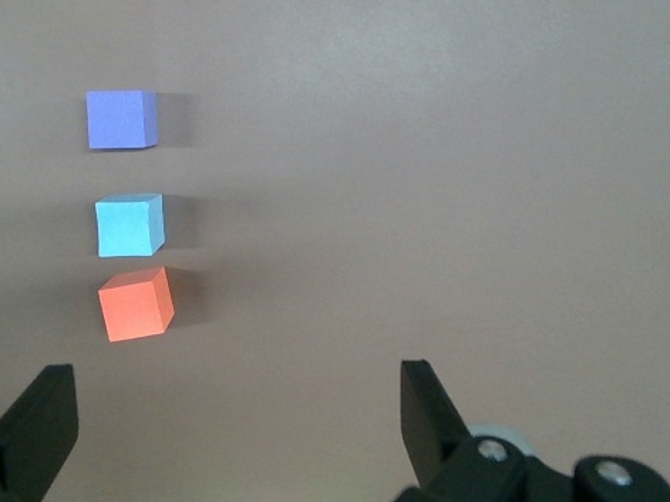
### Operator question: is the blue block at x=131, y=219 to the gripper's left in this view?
Yes.

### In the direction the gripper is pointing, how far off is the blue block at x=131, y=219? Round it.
42 cm.

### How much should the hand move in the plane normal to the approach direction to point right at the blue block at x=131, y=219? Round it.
Left: 14 cm / down: 4 cm.

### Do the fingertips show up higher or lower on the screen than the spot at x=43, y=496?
Higher.

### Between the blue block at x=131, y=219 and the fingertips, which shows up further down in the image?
The fingertips.

